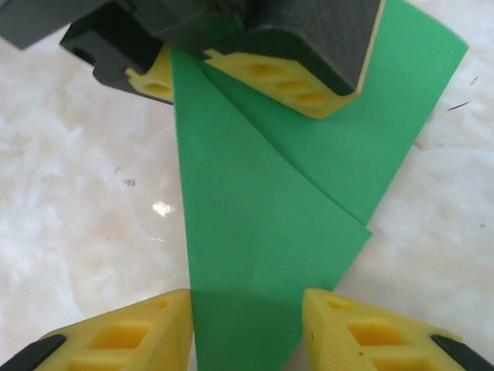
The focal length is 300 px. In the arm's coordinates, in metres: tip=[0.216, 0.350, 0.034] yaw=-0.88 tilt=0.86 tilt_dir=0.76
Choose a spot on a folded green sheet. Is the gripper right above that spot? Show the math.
Folded green sheet: at (255, 232)
Spot straight below the gripper: (252, 305)
Offset right in the picture ≈ 0.003 m
Offset up in the picture ≈ 0.024 m
Picture right, in the arm's axes = (cos(yaw), sin(yaw)) = (cos(-0.88), sin(-0.88)) = (0.637, -0.771)
Picture up, in the arm's axes = (-sin(yaw), cos(yaw)) = (0.771, 0.637)
Move = offset right × picture right + offset up × picture up = 0.003 × (0.637, -0.771) + 0.024 × (0.771, 0.637) = (0.020, 0.013) m
Target = tip + move = (0.216, 0.350) + (0.020, 0.013) = (0.236, 0.363) m
Length of the move = √(0.020² + 0.013²) = 0.024 m
Lined up (within 0.02 m)? 0.024 ≥ 0.02, so no
